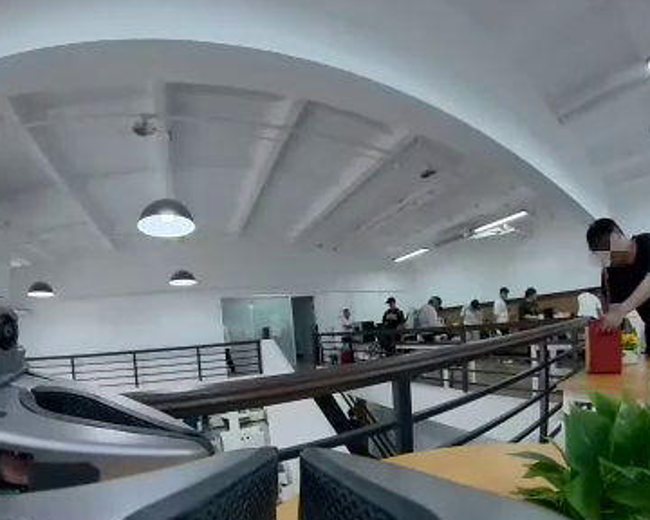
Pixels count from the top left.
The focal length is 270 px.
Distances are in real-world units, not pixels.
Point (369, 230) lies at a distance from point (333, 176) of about 2.01m.
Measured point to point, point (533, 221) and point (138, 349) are 8.50m apart.
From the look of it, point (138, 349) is 4.72m from the camera.
